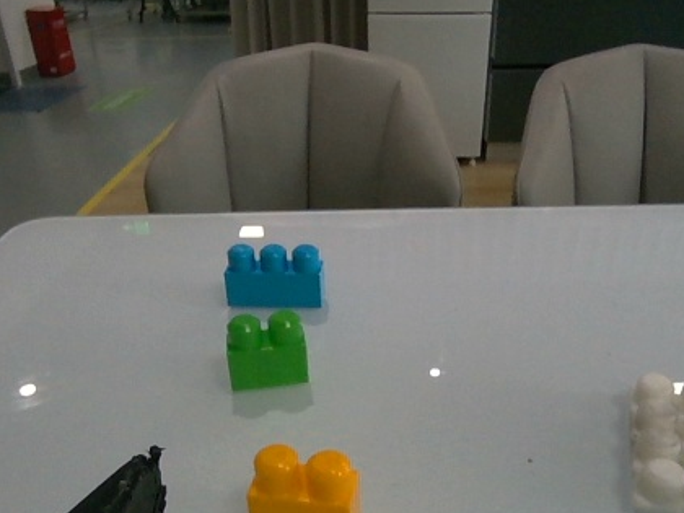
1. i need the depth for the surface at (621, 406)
50.3 centimeters
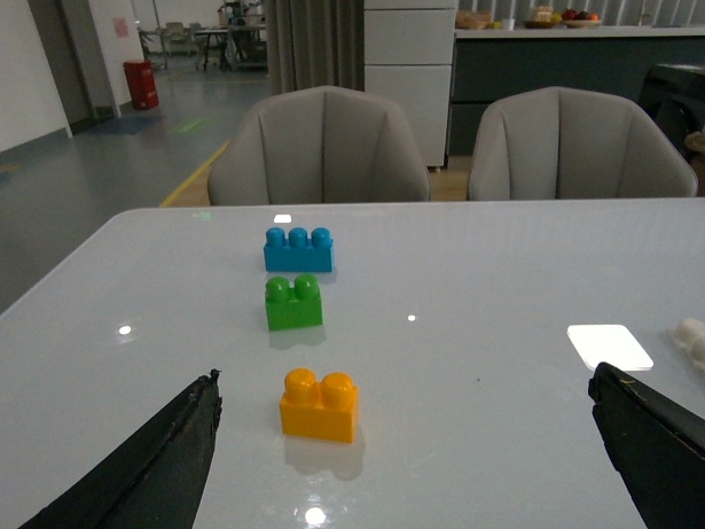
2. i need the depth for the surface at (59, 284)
65.1 centimeters
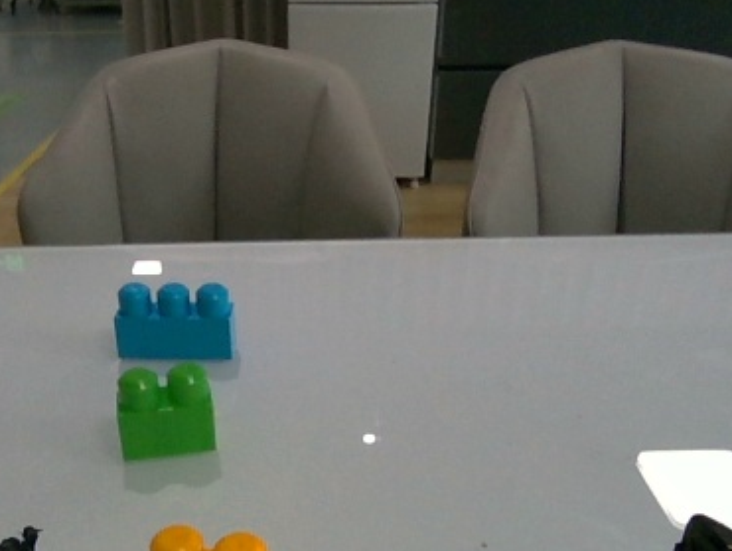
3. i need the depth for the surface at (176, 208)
105.5 centimeters
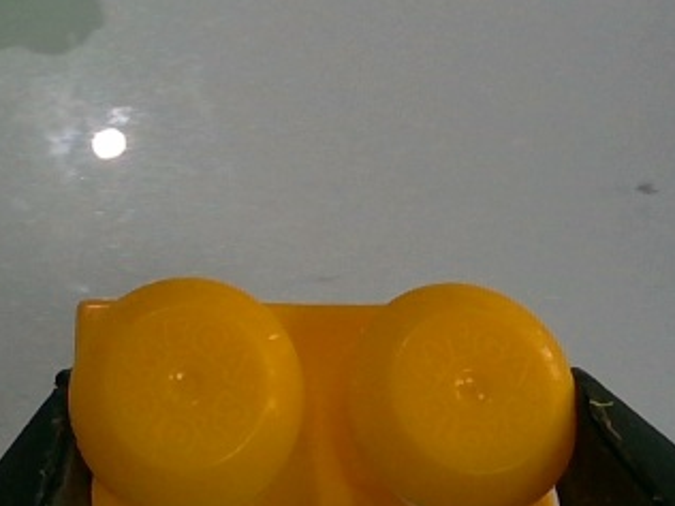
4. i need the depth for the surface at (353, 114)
26.2 centimeters
